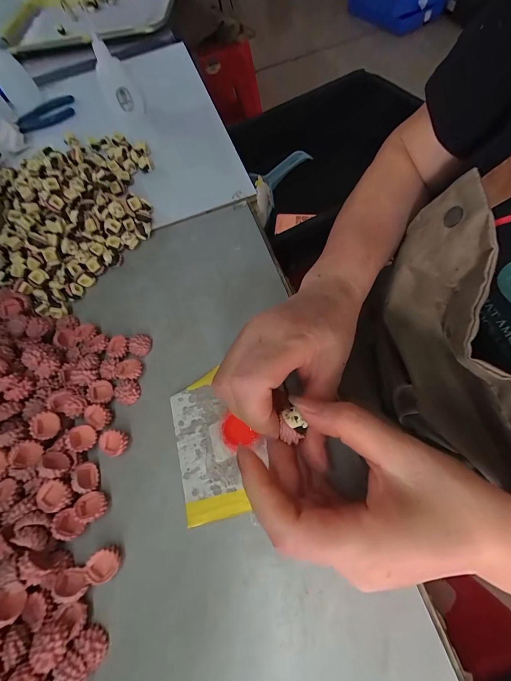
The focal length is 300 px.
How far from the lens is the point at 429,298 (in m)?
0.244

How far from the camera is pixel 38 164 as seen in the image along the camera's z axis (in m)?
0.302

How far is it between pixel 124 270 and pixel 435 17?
8.432ft

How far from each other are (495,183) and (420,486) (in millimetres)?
178

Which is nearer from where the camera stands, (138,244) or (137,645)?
(137,645)

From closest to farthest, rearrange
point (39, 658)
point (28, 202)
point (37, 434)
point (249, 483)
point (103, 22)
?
point (249, 483)
point (39, 658)
point (37, 434)
point (28, 202)
point (103, 22)

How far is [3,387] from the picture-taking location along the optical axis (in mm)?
222

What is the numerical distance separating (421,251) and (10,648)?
14.35 inches

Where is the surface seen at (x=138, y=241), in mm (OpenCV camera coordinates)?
(-121, -101, 304)

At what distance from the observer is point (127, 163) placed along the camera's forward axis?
1.132 feet

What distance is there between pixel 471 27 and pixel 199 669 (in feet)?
1.530

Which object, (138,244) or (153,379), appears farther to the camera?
(138,244)

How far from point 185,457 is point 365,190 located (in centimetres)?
28.5

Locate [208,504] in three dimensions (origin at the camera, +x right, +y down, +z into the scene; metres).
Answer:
(-0.032, 0.111, 0.200)

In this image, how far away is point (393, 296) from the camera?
264 mm

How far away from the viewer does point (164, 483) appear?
217 millimetres

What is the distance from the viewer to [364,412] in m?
0.156

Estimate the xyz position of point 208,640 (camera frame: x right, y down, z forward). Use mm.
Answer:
(-28, 178, 177)

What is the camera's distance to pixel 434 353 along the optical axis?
0.257 meters

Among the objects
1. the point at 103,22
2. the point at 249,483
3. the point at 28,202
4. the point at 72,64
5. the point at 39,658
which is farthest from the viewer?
the point at 103,22

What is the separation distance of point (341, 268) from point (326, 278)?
14 millimetres

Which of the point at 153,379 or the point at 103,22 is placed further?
the point at 103,22

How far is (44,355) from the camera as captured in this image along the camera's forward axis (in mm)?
237
